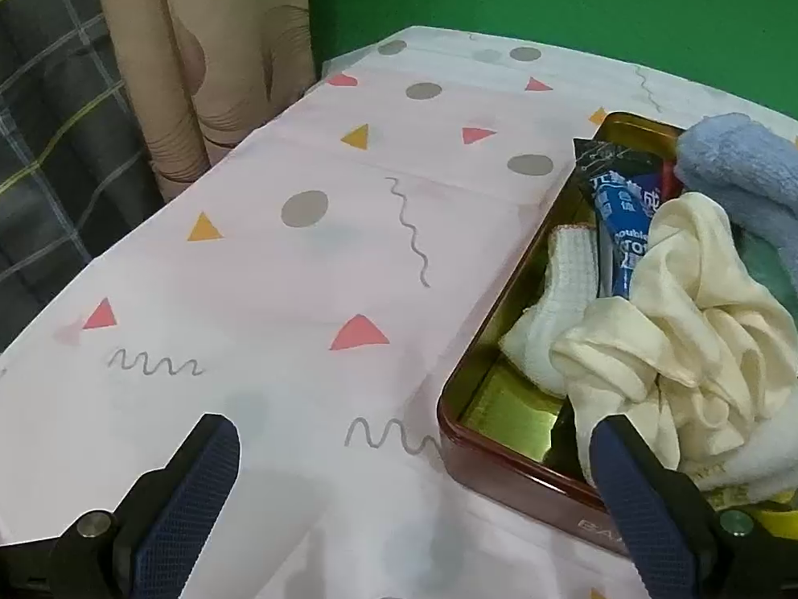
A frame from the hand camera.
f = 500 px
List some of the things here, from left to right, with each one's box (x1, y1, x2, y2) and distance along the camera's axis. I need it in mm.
1. white folded cloth: [500, 225, 598, 398]; 216 mm
2. blue toothpaste tube: [575, 141, 664, 297]; 210 mm

